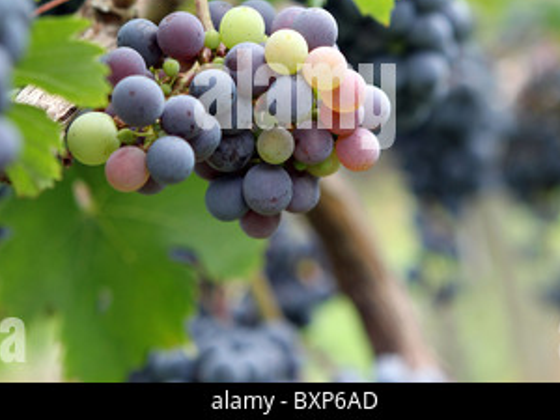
| the grape cluster at (x=232, y=112) width | 77 millimetres. |
| breadth of the purple grape at (x=139, y=101) | 12 millimetres. |
| width (the ripening grape at (x=92, y=139)) | 13 millimetres. |
